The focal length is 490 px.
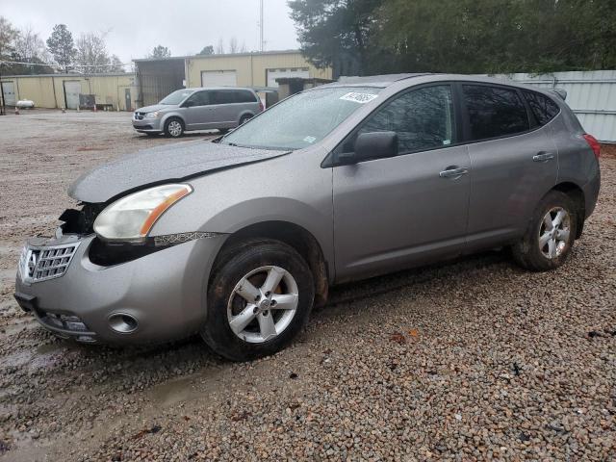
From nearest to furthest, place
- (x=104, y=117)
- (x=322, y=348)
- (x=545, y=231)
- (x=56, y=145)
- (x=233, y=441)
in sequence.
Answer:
(x=233, y=441) → (x=322, y=348) → (x=545, y=231) → (x=56, y=145) → (x=104, y=117)

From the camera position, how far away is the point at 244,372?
9.16ft

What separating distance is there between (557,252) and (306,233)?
2572 mm

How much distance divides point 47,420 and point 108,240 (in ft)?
3.03

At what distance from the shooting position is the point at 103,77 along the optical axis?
148 ft

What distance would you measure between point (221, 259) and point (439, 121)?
75.9 inches

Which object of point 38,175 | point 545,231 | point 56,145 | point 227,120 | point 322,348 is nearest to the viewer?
point 322,348

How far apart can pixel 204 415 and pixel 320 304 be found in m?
1.09

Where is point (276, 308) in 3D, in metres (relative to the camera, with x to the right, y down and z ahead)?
(-0.18, 0.45, 2.88)

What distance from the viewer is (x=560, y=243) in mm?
4297

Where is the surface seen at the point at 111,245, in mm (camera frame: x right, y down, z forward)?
(-1016, 77, 2531)

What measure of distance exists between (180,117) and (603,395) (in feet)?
53.2

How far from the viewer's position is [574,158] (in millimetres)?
4129

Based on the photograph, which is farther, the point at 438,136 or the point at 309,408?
the point at 438,136

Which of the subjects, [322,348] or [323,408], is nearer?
[323,408]

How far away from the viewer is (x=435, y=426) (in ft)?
7.69

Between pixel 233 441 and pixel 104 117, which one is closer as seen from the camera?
pixel 233 441

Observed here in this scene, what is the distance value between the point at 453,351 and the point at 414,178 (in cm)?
114

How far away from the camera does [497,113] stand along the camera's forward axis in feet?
12.7

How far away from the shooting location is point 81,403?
2.53 m

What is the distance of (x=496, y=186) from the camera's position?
3.68 m

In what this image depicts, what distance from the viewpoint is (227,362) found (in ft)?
9.47

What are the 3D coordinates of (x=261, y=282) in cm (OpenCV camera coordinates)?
(-27, 30, 285)
